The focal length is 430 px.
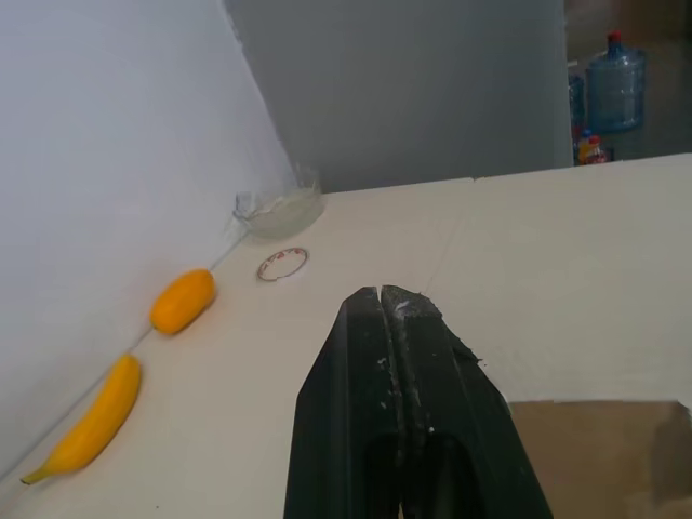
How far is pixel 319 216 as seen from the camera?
30.81 inches

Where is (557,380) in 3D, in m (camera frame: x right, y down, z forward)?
(0.168, 0.098, 0.350)

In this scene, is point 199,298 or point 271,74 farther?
point 271,74

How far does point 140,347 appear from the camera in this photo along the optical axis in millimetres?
624

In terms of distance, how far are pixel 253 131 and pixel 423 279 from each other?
0.517m

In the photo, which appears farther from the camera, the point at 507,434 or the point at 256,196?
the point at 256,196

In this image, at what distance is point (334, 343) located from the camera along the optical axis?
7.4 cm

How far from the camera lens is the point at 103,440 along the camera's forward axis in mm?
468

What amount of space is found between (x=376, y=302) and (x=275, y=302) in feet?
1.718

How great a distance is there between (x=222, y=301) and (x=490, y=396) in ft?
2.046

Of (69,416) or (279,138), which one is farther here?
(279,138)

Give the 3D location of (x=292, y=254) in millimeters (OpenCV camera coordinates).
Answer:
(-92, -9, 694)

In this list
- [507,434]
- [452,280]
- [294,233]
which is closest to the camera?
[507,434]

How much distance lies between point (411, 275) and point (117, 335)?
16.74 inches

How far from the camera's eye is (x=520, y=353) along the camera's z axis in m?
0.385

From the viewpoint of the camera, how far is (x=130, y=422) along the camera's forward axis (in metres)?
0.493

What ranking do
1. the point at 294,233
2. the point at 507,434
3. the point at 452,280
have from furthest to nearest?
the point at 294,233, the point at 452,280, the point at 507,434

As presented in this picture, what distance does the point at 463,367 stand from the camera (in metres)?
0.068

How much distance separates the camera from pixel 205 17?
0.754m

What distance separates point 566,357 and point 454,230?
0.853ft

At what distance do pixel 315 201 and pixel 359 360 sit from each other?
2.397 ft

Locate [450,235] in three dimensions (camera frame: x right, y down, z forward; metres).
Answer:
(0.135, -0.034, 0.583)

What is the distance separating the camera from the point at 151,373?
55.9 centimetres
